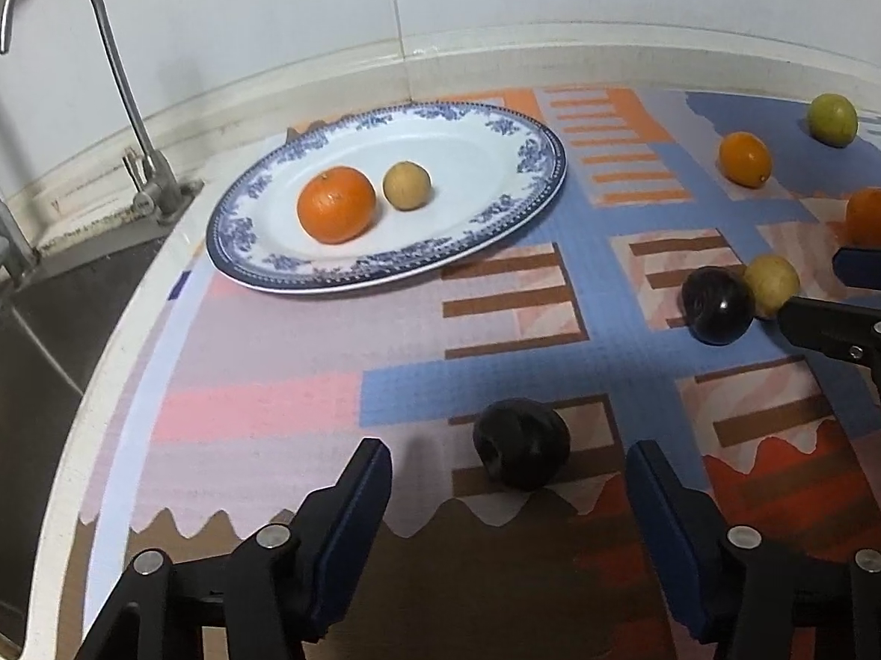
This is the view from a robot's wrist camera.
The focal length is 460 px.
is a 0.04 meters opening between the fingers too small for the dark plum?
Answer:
no
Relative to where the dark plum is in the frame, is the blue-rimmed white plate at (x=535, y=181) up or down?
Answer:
up
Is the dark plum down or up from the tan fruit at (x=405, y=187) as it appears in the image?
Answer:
down
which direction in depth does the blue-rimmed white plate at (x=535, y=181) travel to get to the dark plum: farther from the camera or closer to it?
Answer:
closer
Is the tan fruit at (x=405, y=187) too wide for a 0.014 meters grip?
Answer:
yes
